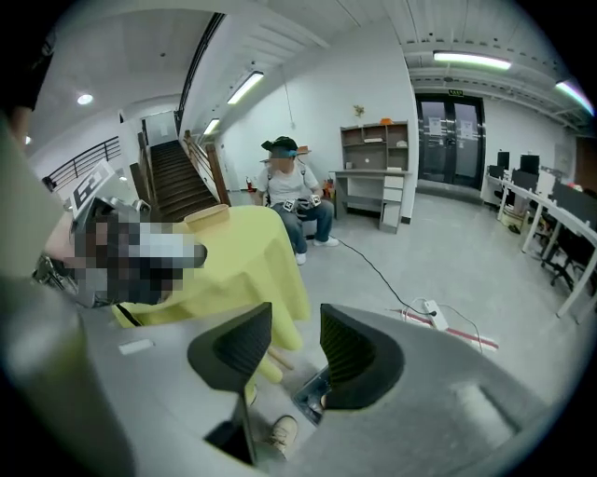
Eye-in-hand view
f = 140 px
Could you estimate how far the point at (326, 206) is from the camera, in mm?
about 1155 millimeters
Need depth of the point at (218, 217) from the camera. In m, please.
about 0.459 meters
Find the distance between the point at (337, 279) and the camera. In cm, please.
about 107.3 centimeters
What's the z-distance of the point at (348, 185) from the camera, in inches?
about 77.7 inches
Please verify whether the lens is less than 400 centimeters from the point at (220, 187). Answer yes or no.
yes
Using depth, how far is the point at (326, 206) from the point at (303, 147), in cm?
about 130.0 centimeters
